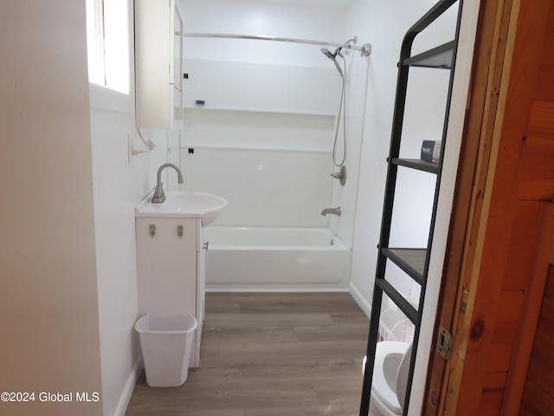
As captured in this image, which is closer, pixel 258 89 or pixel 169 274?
pixel 169 274

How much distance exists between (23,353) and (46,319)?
0.08m

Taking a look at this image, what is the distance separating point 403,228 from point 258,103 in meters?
2.12

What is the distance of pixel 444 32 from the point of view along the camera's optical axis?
1951mm

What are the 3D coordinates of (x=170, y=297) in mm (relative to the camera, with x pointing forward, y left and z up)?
(2146, 608, -509)

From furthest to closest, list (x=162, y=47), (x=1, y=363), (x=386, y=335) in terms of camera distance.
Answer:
(x=386, y=335), (x=162, y=47), (x=1, y=363)

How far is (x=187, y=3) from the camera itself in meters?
3.58

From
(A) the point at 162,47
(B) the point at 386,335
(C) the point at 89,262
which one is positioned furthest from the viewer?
(B) the point at 386,335

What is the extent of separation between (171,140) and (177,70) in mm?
616

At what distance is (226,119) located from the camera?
3.85 meters

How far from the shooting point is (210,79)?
12.1 ft

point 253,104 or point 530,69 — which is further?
point 253,104

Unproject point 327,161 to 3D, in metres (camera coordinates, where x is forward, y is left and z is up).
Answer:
(3.98, -0.53, 0.49)

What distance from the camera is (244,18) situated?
3652mm

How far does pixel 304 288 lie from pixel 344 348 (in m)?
0.92

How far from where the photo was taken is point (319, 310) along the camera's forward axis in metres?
3.01

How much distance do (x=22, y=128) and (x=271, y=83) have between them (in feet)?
11.2

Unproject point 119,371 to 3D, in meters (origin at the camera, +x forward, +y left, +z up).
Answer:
(1.79, 0.75, -0.77)

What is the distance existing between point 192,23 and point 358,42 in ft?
5.18

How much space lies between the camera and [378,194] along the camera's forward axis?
2787 millimetres

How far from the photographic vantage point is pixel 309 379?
7.08ft

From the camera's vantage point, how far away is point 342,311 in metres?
3.01

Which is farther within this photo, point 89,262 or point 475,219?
point 89,262
